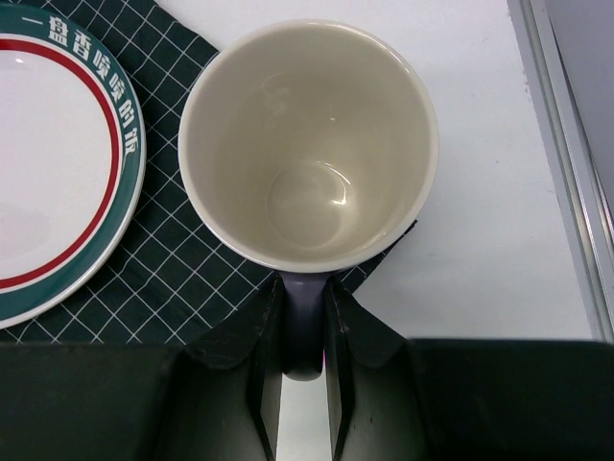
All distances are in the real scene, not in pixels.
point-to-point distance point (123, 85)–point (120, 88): 0.3cm
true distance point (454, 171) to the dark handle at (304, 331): 16.7cm
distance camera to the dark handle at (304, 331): 12.3cm
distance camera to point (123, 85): 22.4cm
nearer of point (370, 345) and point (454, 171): point (370, 345)
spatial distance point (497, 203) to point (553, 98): 10.4cm
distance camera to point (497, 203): 23.8cm
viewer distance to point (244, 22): 25.5cm
